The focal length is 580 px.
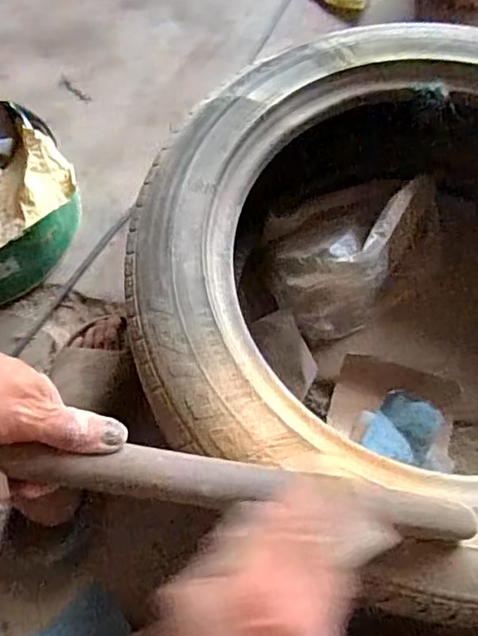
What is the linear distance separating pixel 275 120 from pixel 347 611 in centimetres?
44.7

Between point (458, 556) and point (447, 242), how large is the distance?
0.388m

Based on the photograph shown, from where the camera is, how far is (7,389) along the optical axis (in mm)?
303

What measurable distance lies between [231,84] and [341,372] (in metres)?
0.347

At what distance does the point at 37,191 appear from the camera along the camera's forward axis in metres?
0.638

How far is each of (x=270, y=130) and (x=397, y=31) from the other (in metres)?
0.185

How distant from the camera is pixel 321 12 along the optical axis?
36.77 inches

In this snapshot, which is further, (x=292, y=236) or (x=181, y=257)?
(x=292, y=236)

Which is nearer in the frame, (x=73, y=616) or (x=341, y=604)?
(x=341, y=604)

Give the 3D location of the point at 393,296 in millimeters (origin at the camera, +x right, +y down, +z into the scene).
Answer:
(192, -29, 726)

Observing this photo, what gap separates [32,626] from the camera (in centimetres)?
60.6

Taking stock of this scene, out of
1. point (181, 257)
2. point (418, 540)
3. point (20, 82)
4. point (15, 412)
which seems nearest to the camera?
point (15, 412)

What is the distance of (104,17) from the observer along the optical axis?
92.6 centimetres

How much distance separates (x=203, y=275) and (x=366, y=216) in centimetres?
27.6

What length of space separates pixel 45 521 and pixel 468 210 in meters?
0.589

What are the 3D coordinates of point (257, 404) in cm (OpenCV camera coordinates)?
(1.4, 6.8, 47.4)

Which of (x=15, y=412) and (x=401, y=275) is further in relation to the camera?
(x=401, y=275)

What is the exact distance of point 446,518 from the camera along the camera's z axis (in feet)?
1.338

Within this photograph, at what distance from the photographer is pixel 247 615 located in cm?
31.6

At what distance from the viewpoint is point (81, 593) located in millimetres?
616

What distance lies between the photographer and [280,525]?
350mm

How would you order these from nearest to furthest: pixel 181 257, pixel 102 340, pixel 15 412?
pixel 15 412, pixel 181 257, pixel 102 340

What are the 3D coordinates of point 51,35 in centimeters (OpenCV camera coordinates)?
(-31.1, -46.8, 91.2)
